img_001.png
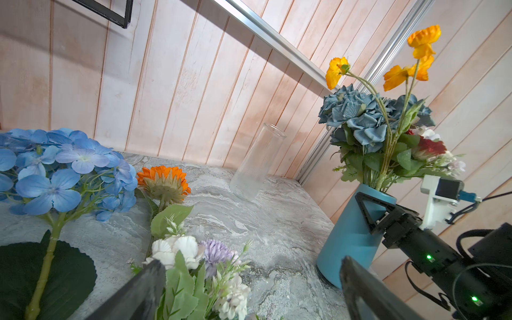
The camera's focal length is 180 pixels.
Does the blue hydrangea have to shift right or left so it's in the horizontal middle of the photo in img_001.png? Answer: right
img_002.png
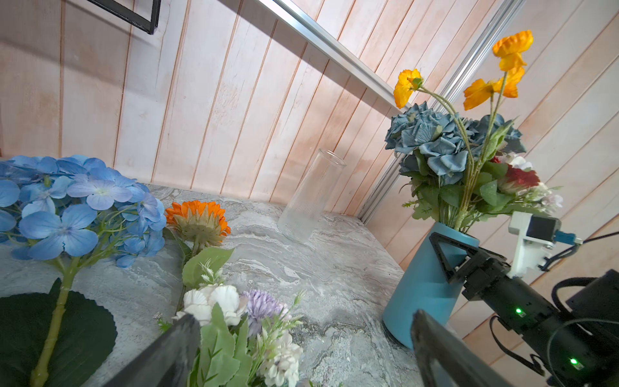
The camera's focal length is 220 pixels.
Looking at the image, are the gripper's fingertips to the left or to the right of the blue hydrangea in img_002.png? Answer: right
